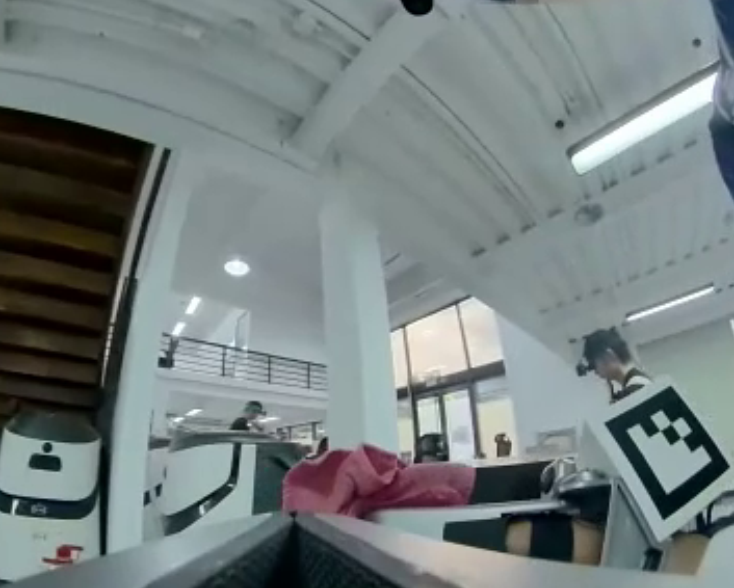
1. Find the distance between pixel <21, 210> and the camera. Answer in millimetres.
1202
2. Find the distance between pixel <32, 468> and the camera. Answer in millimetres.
774
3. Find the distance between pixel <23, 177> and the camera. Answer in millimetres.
1110
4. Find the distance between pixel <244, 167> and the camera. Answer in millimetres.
1591
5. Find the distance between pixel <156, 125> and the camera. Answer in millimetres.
1248
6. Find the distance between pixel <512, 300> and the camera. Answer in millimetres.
3514
